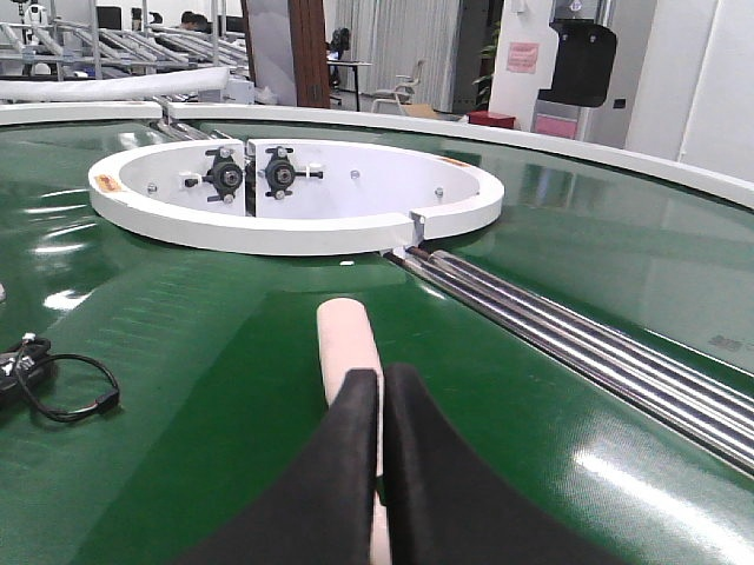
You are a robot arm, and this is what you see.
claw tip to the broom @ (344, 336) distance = 28 cm
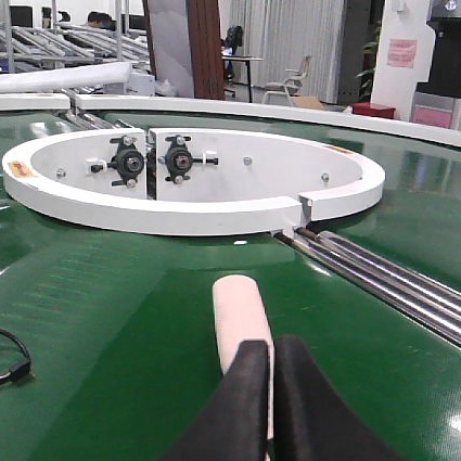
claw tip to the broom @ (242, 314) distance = 28 cm
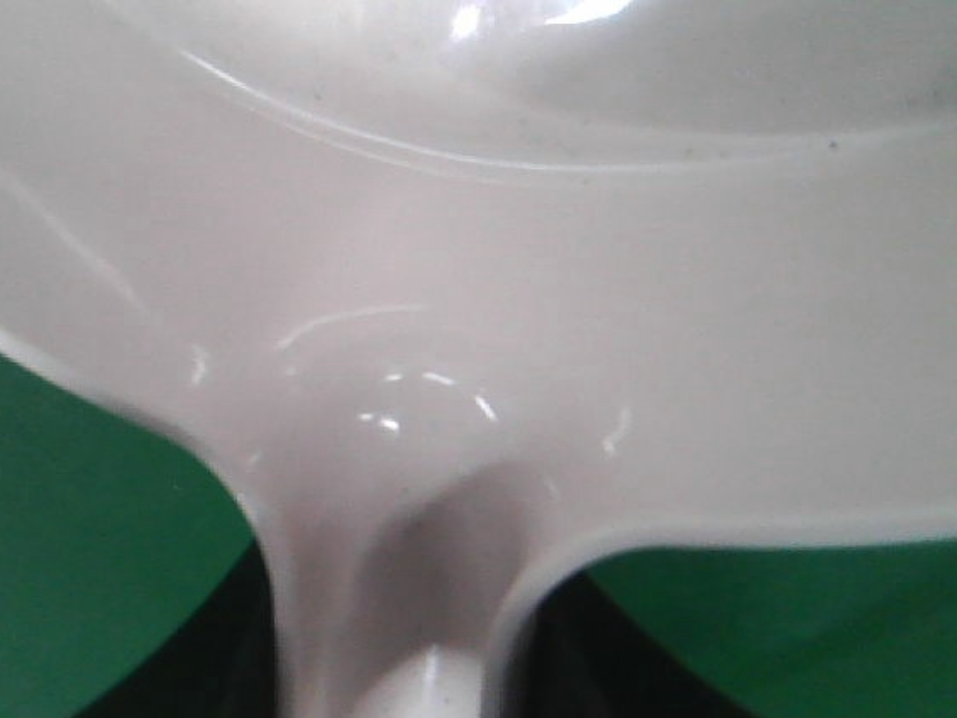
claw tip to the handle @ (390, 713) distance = 2 cm
